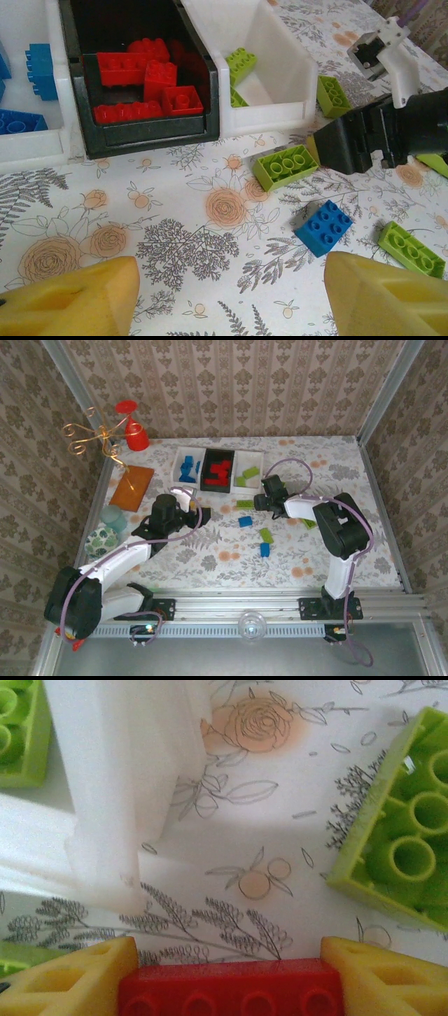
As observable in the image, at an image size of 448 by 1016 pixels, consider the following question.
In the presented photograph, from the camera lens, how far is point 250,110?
0.908ft

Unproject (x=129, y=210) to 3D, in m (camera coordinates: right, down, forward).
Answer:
(-0.085, 0.036, 0.237)

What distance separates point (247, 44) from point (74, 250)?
0.334 meters

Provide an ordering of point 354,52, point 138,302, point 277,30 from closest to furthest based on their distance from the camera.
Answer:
point 138,302 < point 354,52 < point 277,30

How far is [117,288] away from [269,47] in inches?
13.53

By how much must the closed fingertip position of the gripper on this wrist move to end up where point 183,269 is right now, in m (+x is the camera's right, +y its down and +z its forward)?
(-0.037, 0.048, 0.127)

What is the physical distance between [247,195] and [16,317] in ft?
0.747

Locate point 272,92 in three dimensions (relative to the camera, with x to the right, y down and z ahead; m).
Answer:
(0.061, -0.101, 0.361)

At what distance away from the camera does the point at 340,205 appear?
0.981 ft

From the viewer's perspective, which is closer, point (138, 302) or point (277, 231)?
point (138, 302)

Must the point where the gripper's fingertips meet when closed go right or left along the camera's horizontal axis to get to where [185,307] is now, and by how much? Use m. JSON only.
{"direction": "left", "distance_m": 0.033}

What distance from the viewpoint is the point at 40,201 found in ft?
0.728

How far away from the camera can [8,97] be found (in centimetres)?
26.5

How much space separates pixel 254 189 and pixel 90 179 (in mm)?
157

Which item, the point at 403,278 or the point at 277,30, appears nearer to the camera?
the point at 403,278

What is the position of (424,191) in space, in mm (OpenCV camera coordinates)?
(253, 29, 345)

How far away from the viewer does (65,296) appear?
0.072m

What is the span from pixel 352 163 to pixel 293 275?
12.2 centimetres

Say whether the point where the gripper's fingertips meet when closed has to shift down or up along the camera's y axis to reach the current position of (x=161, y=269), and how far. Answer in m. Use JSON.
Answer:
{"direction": "down", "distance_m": 0.047}

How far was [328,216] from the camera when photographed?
0.259 m

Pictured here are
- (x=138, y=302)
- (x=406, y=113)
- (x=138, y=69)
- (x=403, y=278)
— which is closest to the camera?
(x=403, y=278)

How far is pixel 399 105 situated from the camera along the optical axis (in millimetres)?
237

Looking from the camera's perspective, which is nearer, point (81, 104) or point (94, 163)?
point (81, 104)

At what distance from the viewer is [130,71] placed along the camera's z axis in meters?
0.295

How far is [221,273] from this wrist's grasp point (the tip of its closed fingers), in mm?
144

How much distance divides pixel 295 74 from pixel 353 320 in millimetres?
290

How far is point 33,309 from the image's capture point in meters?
0.064
